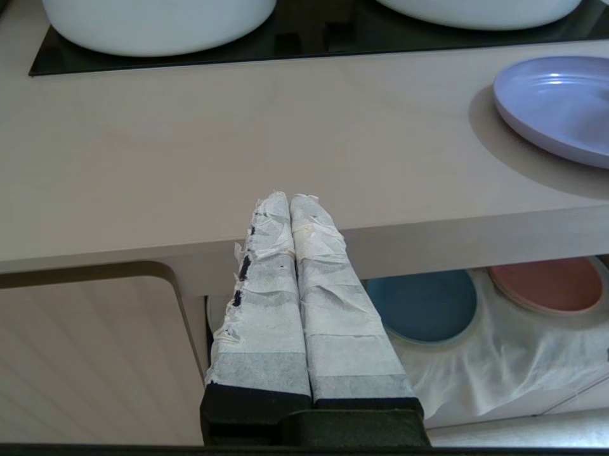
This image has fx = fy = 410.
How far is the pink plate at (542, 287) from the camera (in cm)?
79.1
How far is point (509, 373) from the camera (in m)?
0.75
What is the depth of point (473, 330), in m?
0.74
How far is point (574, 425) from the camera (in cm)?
108.1
